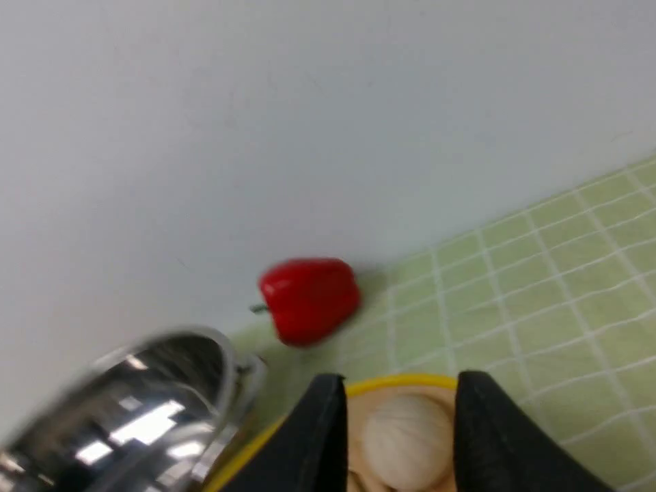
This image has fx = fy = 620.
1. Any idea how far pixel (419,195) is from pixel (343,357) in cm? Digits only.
16.9
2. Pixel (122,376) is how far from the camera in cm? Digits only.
50.8
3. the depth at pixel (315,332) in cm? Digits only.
55.0
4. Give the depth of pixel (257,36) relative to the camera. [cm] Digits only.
53.0
